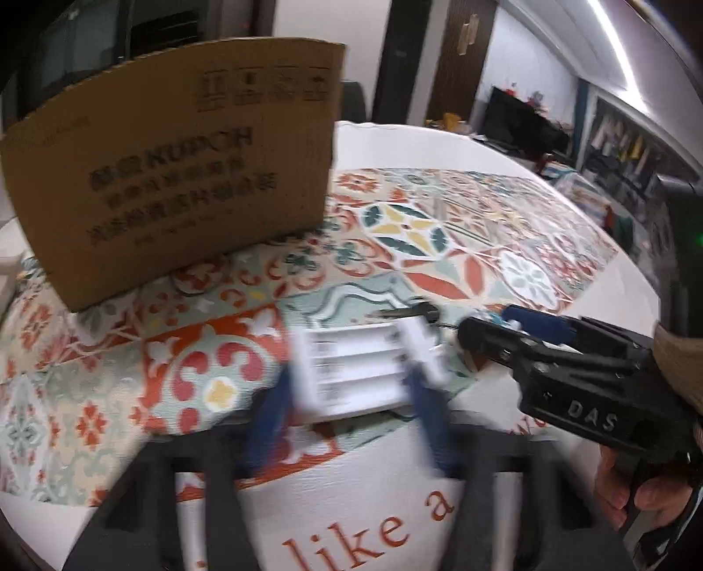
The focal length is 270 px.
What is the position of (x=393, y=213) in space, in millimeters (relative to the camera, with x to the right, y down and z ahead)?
(44, -84, 255)

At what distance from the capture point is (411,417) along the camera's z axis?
0.125 meters

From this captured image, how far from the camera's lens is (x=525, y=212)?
33.6cm

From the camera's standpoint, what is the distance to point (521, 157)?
2.568 m

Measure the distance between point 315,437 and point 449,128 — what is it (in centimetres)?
274.5

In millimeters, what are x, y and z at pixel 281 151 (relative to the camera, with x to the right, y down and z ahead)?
(-42, -93, 149)

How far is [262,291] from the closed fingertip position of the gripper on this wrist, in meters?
0.077

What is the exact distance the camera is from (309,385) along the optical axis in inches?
4.21

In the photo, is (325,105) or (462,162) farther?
(462,162)

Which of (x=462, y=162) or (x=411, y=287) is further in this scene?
(x=462, y=162)

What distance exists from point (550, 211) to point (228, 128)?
0.518 metres

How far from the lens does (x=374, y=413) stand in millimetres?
125

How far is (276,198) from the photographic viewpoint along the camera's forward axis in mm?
174

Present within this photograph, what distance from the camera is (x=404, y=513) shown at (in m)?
0.092

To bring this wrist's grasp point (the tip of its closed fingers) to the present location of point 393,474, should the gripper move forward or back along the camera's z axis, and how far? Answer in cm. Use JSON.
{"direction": "back", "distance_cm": 2.6}

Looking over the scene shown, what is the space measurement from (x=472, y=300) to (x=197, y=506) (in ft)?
0.701

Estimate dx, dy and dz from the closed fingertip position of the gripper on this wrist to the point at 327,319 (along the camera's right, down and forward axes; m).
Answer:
(-0.012, -0.022, 0.029)

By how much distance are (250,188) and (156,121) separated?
3.09 inches

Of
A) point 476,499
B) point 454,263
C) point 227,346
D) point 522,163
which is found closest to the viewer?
point 476,499

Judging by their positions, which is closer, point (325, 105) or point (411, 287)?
point (325, 105)

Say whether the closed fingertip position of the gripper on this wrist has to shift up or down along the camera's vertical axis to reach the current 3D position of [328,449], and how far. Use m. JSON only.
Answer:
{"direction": "down", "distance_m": 0.034}

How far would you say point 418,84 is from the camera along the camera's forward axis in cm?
204.0

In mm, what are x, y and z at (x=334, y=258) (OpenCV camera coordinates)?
(-10, -29, 197)

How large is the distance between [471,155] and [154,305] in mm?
644

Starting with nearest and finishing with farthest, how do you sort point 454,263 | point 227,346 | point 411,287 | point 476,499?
point 476,499
point 227,346
point 411,287
point 454,263

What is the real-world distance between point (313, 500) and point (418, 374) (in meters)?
0.074

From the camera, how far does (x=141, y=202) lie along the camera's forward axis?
0.380 ft
